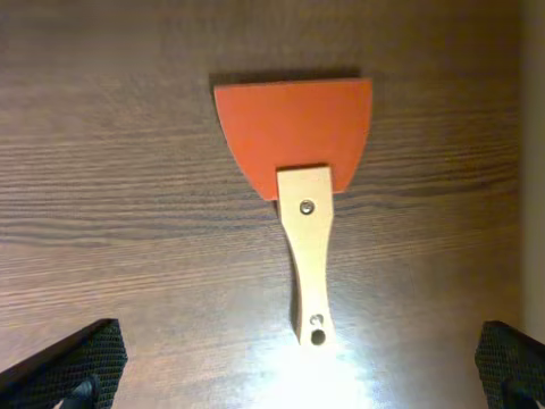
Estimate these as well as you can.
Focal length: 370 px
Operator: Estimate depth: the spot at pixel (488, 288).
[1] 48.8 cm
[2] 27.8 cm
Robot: 2
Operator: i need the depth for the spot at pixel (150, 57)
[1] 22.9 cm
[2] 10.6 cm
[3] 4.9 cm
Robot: 1
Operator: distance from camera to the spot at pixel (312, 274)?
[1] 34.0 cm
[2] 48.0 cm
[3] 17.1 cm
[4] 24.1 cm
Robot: 4
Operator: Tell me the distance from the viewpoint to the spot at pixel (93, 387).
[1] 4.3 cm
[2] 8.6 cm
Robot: 2
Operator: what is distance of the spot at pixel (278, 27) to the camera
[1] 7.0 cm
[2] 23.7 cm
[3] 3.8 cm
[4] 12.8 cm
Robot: 2
